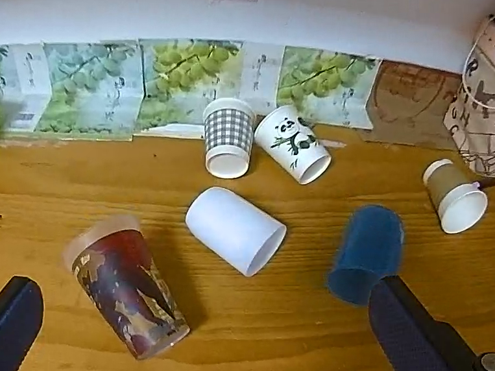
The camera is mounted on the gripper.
Could a parallel gripper set to 4 centimeters close around the panda cup at (285, 138)? True or false?
False
Could a parallel gripper set to 2 centimeters close around the patterned cup at (228, 117)? True or false?
False
Could a parallel gripper set to 10 centimeters close around the white cup at (228, 226)? True or false?
True
What is the longest dimension of the white cup at (228, 226) in centimetres?
10.0 centimeters
